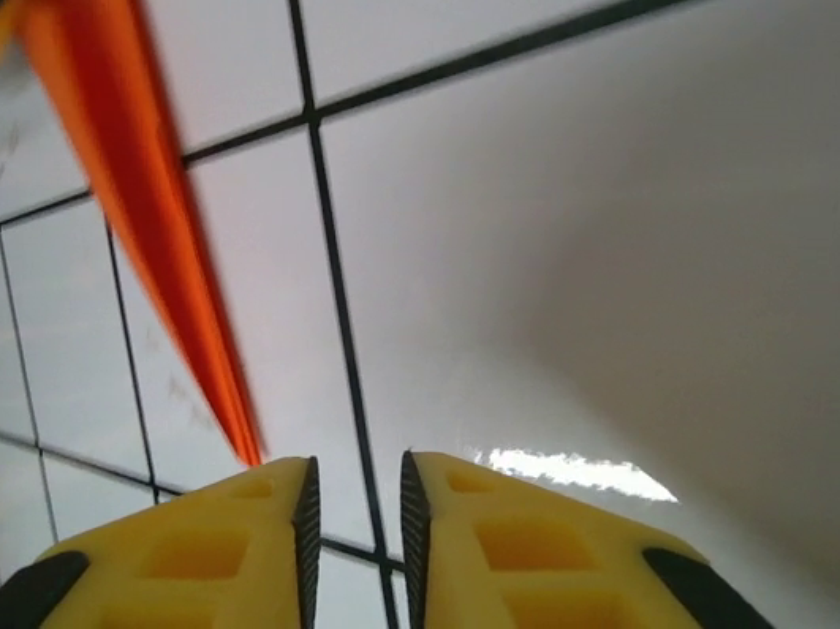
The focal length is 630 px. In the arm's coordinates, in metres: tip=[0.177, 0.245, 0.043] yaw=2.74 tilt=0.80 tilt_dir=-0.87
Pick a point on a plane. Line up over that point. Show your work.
Plane: at (143, 204)
Spot straight below the gripper: (482, 419)
Offset right in the picture ≈ -0.111 m
Offset up in the picture ≈ 0.039 m
Picture right, in the arm's axes = (cos(yaw), sin(yaw)) = (cos(2.74), sin(2.74)) = (-0.920, 0.391)
Picture up, in the arm's axes = (-sin(yaw), cos(yaw)) = (-0.391, -0.920)
Move = offset right × picture right + offset up × picture up = -0.111 × (-0.920, 0.391) + 0.039 × (-0.391, -0.920) = (0.087, -0.079) m
New position = tip + move = (0.177, 0.245) + (0.087, -0.079) = (0.264, 0.166) m
Distance to move = √(0.087² + (-0.079)²) = 0.118 m
Lined up before the move (within 0.02 m)? 0.118 ≥ 0.02, so no
